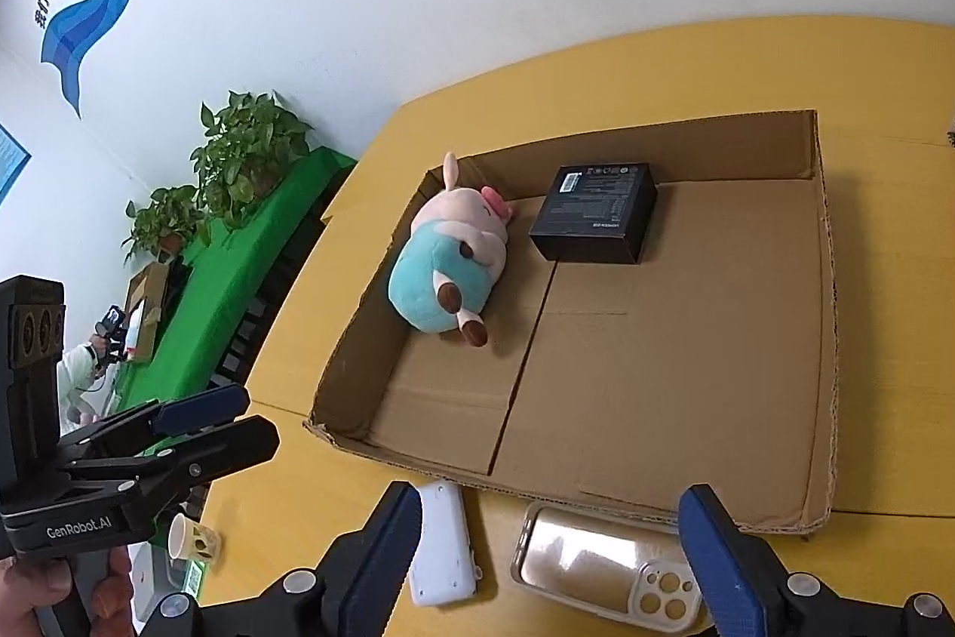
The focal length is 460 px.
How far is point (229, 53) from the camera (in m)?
0.802
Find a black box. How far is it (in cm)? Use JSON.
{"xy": [598, 210], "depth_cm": 40.3}
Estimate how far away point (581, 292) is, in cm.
42.6
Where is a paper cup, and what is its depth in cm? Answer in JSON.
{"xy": [195, 536], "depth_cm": 47.6}
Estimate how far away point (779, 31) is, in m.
0.511
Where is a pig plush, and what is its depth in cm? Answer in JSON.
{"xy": [448, 254], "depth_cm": 39.9}
